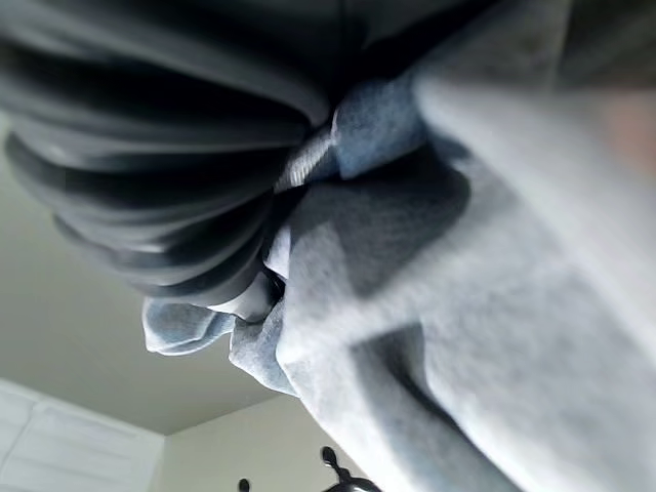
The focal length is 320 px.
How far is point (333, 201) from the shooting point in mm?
76

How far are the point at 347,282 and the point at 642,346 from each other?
4.9 centimetres

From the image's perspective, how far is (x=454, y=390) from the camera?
6.4 centimetres

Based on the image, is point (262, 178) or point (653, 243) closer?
point (653, 243)

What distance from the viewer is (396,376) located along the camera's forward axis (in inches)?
2.85

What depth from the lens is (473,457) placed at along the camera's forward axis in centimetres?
6.7

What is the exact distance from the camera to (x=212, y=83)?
0.174 feet

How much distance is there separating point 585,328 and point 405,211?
37 mm

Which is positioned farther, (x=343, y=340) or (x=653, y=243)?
(x=343, y=340)

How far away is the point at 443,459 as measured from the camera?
0.068 metres

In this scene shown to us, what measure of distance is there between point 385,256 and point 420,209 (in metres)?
0.012

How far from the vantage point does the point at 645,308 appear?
46mm

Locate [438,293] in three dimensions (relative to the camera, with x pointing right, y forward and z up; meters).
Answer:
(0.025, 0.065, -0.006)

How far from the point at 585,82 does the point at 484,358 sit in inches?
1.98

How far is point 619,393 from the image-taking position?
1.94 inches

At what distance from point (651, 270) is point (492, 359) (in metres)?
0.027

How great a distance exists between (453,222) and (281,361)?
57 millimetres

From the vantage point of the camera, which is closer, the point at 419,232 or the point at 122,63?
the point at 122,63

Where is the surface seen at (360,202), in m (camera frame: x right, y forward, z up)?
(0.011, 0.073, 0.013)

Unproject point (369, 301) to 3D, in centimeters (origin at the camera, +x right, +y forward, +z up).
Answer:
(1.2, 7.1, -0.9)

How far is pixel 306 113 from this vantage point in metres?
0.065
